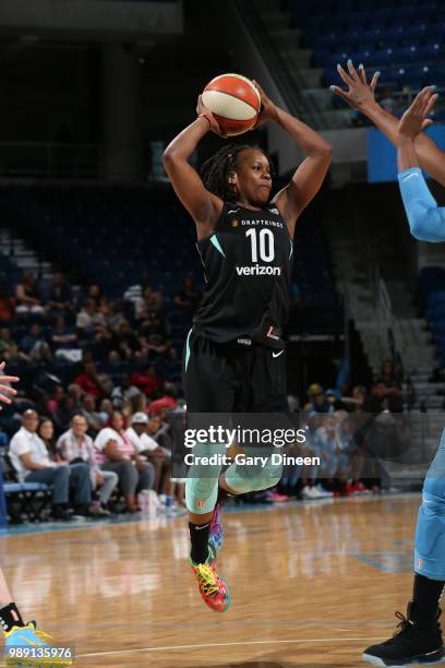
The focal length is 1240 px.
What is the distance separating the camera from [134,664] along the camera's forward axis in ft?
18.9

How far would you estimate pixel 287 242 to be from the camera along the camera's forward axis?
6031 millimetres

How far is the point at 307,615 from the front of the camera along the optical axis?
23.9ft

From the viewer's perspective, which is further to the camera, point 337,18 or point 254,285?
point 337,18

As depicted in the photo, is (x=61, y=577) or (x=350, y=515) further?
(x=350, y=515)

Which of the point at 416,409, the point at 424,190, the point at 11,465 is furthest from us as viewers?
the point at 416,409

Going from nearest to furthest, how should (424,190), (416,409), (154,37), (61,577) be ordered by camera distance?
1. (424,190)
2. (61,577)
3. (416,409)
4. (154,37)

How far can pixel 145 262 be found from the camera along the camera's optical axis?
22.7 meters

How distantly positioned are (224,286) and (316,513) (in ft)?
31.5

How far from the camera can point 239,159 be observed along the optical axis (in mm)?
6082

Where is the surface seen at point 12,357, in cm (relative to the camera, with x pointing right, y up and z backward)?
(-281, -31, -1662)

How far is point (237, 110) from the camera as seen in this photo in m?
5.84

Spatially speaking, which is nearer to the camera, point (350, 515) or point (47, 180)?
point (350, 515)

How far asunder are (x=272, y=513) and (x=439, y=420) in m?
3.01

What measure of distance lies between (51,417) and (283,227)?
9.71 metres

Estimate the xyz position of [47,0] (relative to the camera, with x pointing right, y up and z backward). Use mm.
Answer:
(-3235, 6157, -22922)

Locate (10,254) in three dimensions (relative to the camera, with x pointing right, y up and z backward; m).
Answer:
(-3.83, 1.43, -22.41)

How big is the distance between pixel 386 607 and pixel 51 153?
2208 centimetres

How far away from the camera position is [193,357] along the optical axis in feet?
19.7

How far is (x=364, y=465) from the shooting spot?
659 inches

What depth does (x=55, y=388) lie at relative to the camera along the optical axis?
16.1 metres

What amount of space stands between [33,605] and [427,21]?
18.4 m

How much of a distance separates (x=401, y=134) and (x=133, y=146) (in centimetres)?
2135
